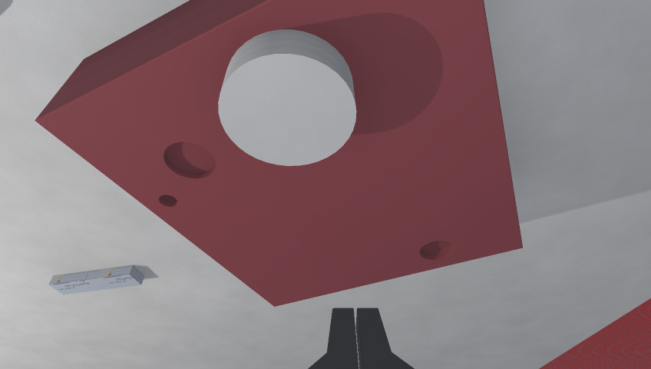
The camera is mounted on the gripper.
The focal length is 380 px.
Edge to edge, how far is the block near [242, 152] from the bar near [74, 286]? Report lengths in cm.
12.5
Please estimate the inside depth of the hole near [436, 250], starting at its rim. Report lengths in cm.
0.6
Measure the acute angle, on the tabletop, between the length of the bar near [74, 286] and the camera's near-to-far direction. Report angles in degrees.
79
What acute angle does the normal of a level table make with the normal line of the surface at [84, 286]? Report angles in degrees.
0
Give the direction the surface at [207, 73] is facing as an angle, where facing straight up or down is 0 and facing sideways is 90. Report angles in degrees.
0
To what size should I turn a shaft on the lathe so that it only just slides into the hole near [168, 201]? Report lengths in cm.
0.9
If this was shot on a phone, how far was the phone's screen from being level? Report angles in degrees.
47
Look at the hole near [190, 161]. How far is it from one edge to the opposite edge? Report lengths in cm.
2.3
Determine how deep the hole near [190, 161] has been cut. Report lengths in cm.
0.4
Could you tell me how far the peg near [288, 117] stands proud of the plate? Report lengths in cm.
1.7
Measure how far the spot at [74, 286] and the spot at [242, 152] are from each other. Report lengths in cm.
27.3
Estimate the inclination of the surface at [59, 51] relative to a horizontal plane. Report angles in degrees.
0
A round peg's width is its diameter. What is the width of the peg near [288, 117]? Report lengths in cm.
5.0
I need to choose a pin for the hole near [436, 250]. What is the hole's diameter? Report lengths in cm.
2.1
